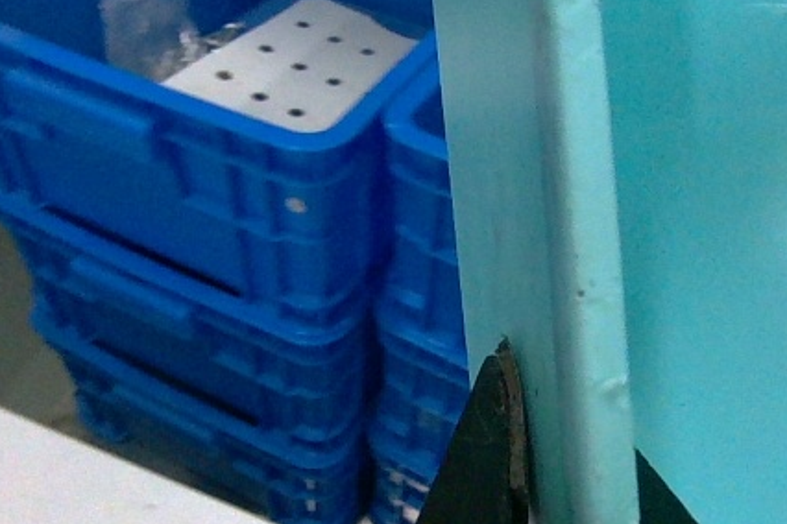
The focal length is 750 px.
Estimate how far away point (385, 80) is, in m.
0.435
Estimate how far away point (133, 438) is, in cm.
71.7
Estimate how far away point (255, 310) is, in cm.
49.3
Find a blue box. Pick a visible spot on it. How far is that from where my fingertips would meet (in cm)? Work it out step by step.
Where the fingertips would meet: pixel (519, 387), depth ≈ 10.0 cm
Blue box: pixel (305, 488), depth ≈ 62.9 cm
Ahead = object depth - fingertip depth = 62.9 - 10.0 = 52.9 cm
Right of the fingertips ≈ -13.4 cm
Down from the fingertips ≈ 20.5 cm
Total distance = √(ahead² + right² + down²) = √(52.9² + (-13.4)² + 20.5²) = 58.3 cm
